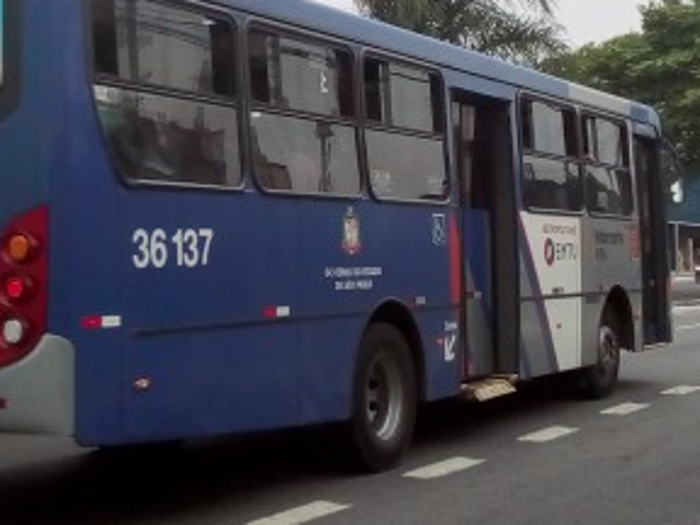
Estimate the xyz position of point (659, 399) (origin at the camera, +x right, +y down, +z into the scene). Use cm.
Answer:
(323, 142, 1433)

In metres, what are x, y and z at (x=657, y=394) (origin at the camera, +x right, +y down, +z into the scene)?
(3.30, 1.41, 14.78)

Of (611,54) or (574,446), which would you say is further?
(611,54)

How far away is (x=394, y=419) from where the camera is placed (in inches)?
376

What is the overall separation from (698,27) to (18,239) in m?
42.3

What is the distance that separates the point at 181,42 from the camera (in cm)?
743

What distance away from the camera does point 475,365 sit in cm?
1094

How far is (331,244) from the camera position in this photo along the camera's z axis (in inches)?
342

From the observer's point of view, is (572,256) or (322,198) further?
(572,256)

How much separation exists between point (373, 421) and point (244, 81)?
107 inches

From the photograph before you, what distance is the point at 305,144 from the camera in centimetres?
849

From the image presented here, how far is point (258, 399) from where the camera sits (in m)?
7.84

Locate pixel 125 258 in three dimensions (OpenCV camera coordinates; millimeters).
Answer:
(-1146, -19, 6817)

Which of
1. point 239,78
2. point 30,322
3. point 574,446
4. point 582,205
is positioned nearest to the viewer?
point 30,322

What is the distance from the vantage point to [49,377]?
6.47 metres

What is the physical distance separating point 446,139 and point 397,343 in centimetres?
180

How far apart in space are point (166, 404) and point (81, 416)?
0.64 m

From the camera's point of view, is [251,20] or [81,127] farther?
[251,20]

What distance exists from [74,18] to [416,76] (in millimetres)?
3889

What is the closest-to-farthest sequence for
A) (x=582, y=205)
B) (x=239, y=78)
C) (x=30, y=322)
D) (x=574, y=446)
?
(x=30, y=322), (x=239, y=78), (x=574, y=446), (x=582, y=205)

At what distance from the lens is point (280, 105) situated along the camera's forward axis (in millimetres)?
8234

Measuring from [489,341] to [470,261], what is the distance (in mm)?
843

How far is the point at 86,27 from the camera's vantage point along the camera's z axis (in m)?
6.73
